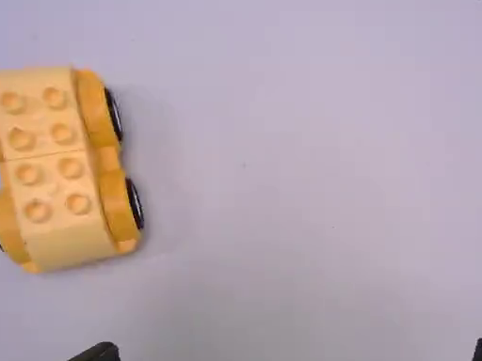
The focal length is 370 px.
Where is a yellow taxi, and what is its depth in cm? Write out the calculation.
Pixel: (59, 176)
Opposite edges: (68, 67), (68, 267)
Size in pixels = 267 - 67 = 200 px
Physical size ≈ 9.1 cm
Distance = focal length * physical size / size in pixels = 370 * 9.1 / 200 = 16.8 cm
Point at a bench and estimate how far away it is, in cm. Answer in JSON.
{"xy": [304, 251], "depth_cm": 22.7}
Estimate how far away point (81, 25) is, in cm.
20.4
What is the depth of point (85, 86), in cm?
17.1
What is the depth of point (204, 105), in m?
0.219
